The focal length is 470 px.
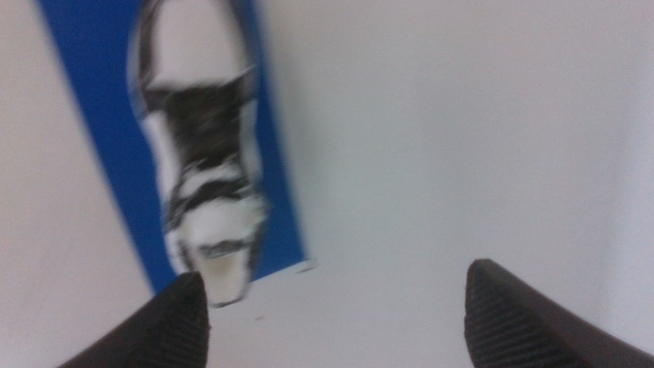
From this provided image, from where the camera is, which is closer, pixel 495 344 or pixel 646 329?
pixel 495 344

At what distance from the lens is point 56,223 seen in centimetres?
25.2

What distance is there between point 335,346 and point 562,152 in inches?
9.18

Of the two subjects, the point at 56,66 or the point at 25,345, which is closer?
the point at 56,66

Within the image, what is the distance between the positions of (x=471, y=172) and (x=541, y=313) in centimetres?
26.2

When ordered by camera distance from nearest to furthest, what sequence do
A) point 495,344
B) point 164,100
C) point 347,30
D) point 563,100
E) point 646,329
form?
point 495,344, point 164,100, point 347,30, point 563,100, point 646,329

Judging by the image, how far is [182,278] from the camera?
114 mm

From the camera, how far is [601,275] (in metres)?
0.468

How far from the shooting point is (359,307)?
354mm

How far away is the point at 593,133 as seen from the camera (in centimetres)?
37.1

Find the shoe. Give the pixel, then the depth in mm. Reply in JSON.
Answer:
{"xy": [204, 153], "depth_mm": 222}

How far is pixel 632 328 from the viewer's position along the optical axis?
1.552 ft

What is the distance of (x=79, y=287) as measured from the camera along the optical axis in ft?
0.891

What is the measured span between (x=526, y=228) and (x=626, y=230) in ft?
0.396

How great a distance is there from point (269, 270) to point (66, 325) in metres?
0.123

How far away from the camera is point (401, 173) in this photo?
317mm

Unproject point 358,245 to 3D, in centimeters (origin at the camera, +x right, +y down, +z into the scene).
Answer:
(2.2, 4.4, 32.9)

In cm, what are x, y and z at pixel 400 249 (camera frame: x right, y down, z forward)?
(5.5, 4.9, 34.5)
